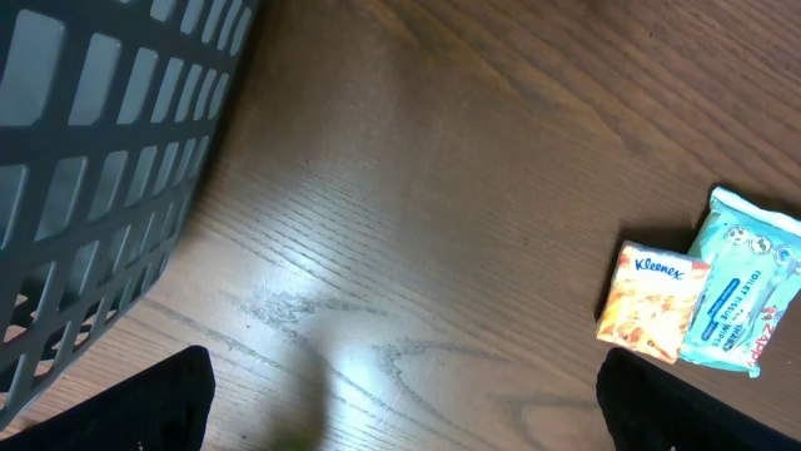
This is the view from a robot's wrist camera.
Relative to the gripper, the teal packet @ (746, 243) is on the right.
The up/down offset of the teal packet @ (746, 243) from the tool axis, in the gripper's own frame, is 6.3 cm down.
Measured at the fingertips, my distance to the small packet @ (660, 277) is 25.8 cm.
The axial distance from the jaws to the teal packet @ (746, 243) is 17.8 cm.
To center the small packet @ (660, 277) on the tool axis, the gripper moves 17.9 cm right and 8.3 cm down.
